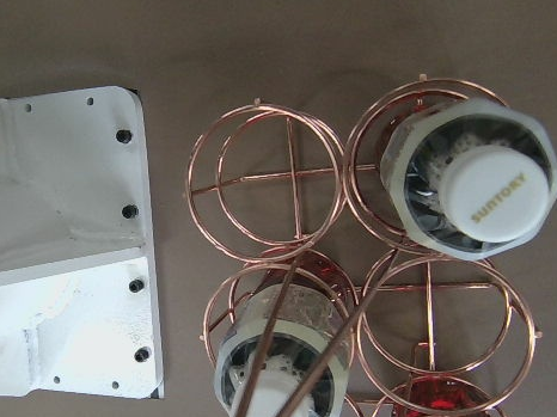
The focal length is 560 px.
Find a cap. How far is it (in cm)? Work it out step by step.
Position in the image: (493, 188)
Endpoints: (494, 145), (494, 241)
Apparent size = 241 - 145 = 96 px
Real size: about 3.5 cm
Depth = focal length * real size / apparent size = 560 * 3.5 / 96 = 20.4 cm
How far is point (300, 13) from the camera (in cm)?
39.3
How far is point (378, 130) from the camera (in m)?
0.389
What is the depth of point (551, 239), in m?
0.366
